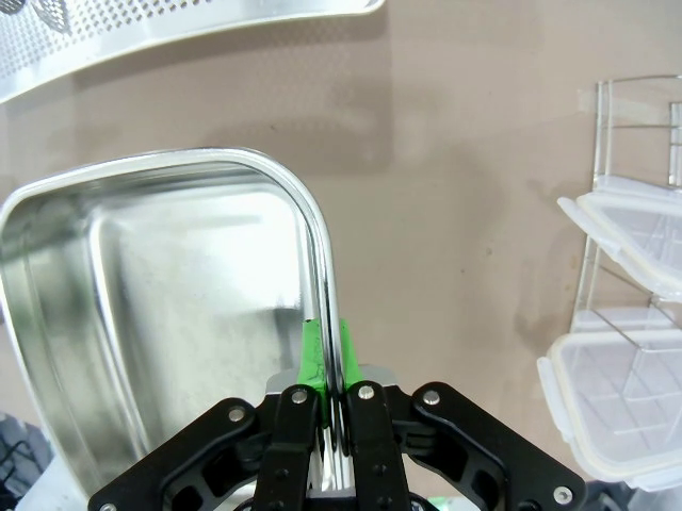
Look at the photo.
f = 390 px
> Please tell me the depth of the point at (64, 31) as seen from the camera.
28.6 cm.
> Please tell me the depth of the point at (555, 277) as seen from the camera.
28.6 cm.
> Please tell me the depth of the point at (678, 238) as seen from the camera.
26.2 cm.
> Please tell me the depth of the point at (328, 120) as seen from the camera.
28.0 cm.
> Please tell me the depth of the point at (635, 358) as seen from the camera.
29.0 cm.
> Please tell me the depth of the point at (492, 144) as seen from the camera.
27.0 cm.
